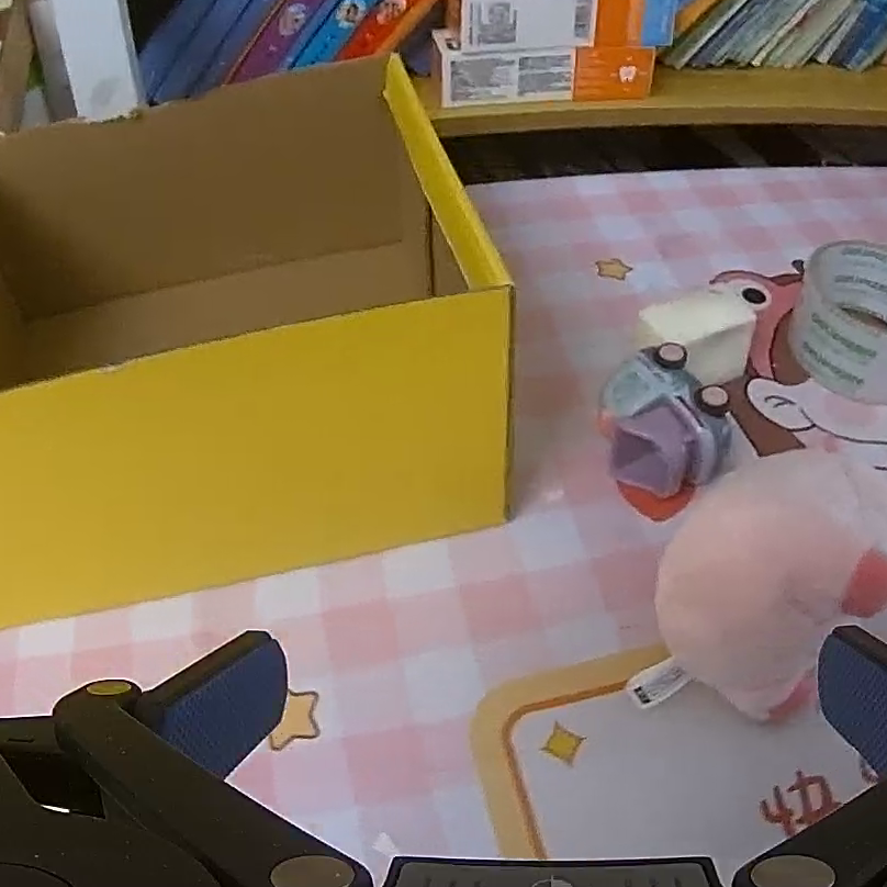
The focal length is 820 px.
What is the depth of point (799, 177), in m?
0.549
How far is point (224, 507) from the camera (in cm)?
26.9
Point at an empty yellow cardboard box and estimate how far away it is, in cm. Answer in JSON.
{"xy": [192, 450], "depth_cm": 24.7}
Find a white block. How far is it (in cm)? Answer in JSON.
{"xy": [703, 335], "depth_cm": 35.7}
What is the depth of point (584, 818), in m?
0.248
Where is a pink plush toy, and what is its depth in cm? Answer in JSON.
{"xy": [774, 576], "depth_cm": 23.5}
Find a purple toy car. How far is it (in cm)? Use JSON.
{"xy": [664, 428], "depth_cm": 32.4}
